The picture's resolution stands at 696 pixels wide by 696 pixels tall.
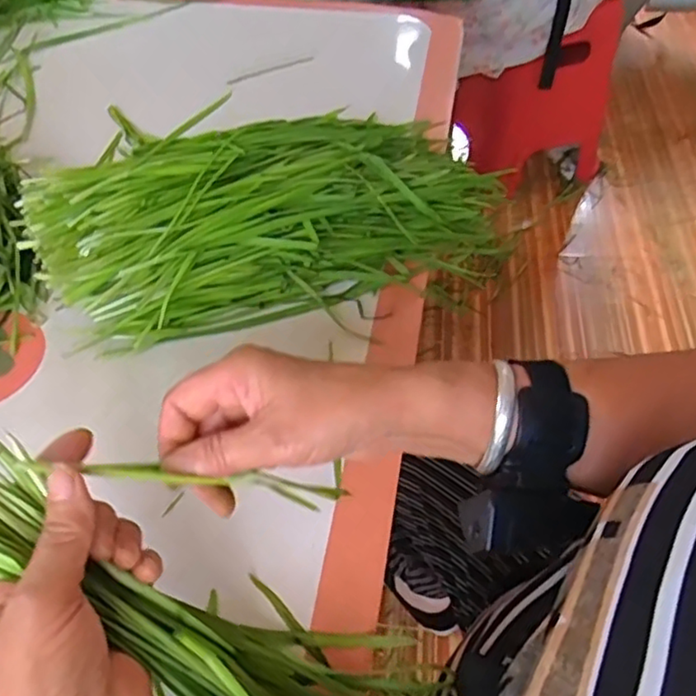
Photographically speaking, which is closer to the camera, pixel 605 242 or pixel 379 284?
pixel 379 284

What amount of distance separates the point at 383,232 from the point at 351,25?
0.467 m

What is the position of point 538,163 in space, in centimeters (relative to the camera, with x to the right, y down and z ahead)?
(51.5, -49.9, 173.4)

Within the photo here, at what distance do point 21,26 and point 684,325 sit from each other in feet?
4.637

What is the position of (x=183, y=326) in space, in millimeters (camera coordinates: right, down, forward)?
(-119, -16, 463)

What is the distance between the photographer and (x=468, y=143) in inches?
69.60

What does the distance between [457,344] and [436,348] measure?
62mm

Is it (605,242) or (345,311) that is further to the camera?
(605,242)

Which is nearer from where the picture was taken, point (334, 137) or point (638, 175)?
point (334, 137)

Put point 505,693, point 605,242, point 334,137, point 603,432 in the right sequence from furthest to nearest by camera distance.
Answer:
point 605,242 → point 334,137 → point 603,432 → point 505,693

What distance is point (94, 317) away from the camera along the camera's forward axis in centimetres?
43.8

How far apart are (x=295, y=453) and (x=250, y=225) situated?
0.204 meters

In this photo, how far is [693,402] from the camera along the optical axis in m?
0.316

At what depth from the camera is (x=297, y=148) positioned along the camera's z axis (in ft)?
1.601

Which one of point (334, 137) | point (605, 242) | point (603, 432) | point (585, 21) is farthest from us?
point (605, 242)

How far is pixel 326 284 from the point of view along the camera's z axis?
0.482 meters

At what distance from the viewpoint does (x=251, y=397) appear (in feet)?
1.031

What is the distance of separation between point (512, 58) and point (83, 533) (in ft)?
4.645

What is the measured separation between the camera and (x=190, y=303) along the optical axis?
0.462 m

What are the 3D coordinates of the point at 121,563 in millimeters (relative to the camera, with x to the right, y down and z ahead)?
(-101, 96, 285)

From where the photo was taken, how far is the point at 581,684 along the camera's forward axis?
0.214m

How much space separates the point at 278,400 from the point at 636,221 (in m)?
1.548

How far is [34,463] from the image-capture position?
0.280 meters
